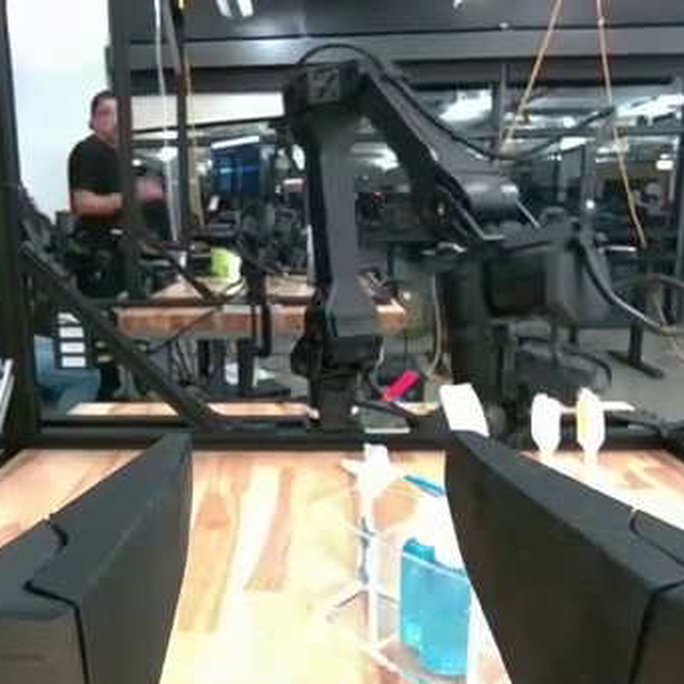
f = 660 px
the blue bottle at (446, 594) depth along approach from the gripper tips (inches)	8.0
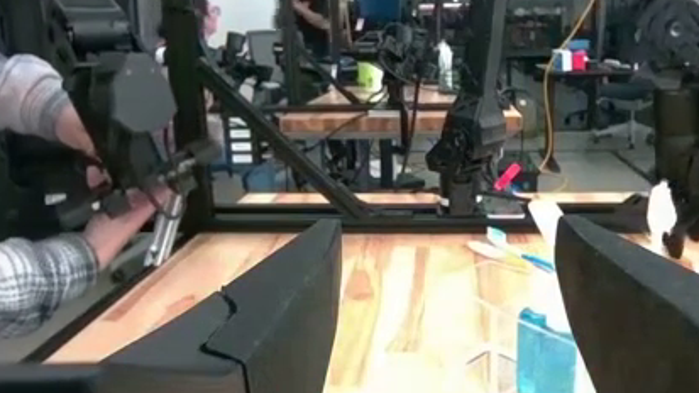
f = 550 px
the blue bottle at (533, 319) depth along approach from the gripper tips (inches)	8.9
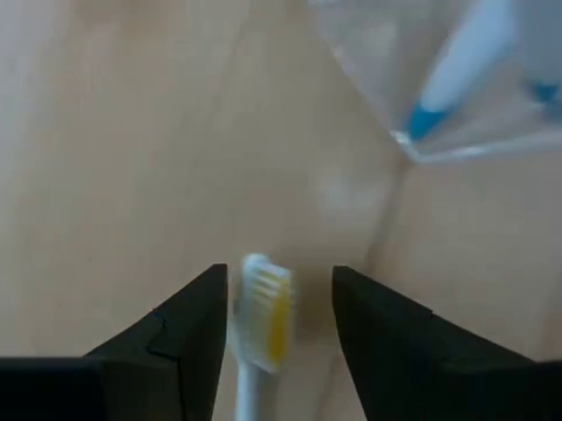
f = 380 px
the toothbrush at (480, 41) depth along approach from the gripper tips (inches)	1.0
